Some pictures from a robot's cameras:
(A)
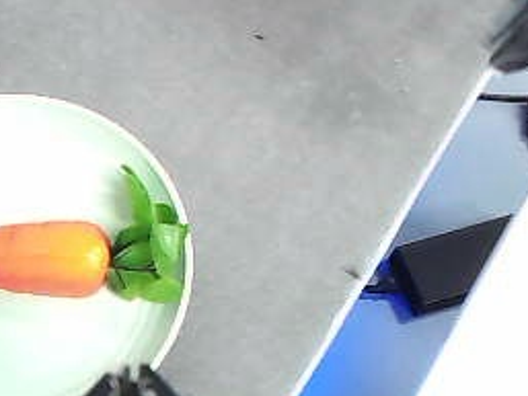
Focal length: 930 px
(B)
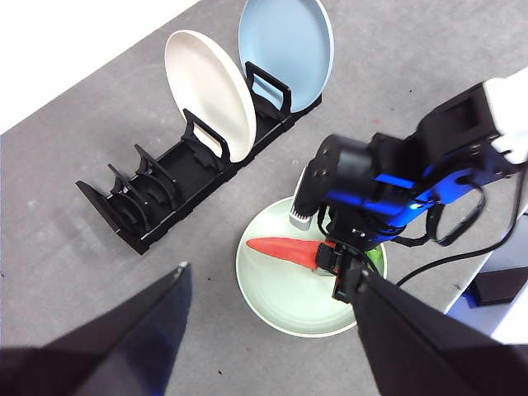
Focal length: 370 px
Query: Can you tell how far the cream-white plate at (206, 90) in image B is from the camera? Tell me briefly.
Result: 585 millimetres, roughly.
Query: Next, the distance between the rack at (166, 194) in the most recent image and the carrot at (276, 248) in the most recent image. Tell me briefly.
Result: Close to 208 millimetres.
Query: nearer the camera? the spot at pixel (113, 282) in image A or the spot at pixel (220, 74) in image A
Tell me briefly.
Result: Looks like the spot at pixel (113, 282) in image A.
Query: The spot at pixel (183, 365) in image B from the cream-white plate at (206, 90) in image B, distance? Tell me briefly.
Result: Around 397 millimetres, point to point.
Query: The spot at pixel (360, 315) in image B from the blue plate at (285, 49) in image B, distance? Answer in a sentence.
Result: The distance is about 583 millimetres.
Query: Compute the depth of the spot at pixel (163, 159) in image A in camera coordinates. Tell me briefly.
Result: Roughly 546 millimetres.
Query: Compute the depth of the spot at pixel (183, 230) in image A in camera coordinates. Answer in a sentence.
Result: The depth is 501 millimetres.
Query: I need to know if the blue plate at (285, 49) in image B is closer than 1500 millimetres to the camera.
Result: Yes
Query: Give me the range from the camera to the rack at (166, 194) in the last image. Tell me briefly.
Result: Estimated at 596 millimetres.
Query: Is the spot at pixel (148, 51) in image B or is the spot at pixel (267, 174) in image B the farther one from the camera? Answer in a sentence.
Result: The spot at pixel (148, 51) in image B is further away.
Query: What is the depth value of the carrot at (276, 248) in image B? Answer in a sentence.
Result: The camera is 513 millimetres from the carrot at (276, 248) in image B.
